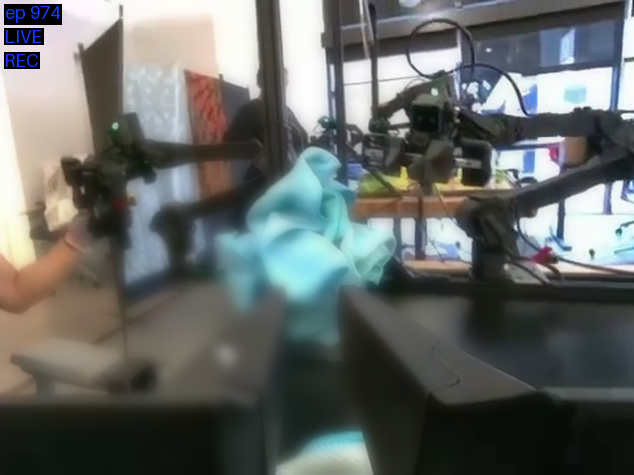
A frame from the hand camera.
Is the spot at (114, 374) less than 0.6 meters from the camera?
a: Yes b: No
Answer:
a: Yes
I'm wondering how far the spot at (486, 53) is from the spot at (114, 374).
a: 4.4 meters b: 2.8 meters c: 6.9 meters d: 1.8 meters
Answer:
a: 4.4 meters
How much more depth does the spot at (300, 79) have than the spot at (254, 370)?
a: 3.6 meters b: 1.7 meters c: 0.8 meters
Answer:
a: 3.6 meters
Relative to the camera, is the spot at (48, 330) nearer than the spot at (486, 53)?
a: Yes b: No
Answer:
a: Yes
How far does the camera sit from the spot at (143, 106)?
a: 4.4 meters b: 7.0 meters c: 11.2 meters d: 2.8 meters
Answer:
d: 2.8 meters
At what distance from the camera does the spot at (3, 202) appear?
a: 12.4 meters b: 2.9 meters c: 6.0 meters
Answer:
b: 2.9 meters
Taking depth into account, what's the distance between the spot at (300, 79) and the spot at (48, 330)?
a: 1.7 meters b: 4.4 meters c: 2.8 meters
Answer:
c: 2.8 meters
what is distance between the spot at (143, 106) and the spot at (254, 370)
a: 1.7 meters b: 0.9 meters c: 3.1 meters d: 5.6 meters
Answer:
c: 3.1 meters
